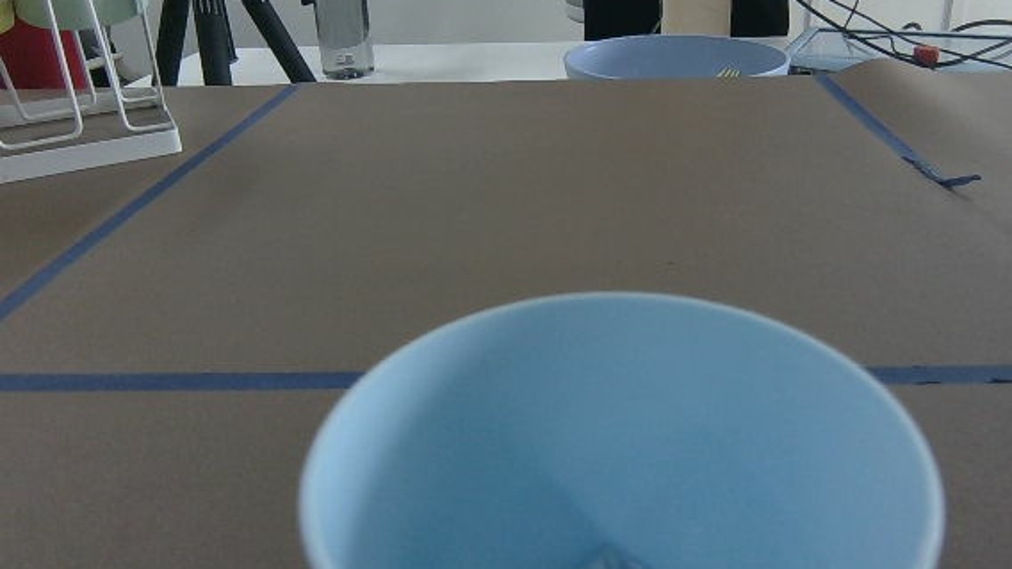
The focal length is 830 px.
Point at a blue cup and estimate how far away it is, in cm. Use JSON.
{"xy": [683, 432], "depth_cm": 15.1}
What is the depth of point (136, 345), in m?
0.293
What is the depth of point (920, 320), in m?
0.297
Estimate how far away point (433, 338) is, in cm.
13.0
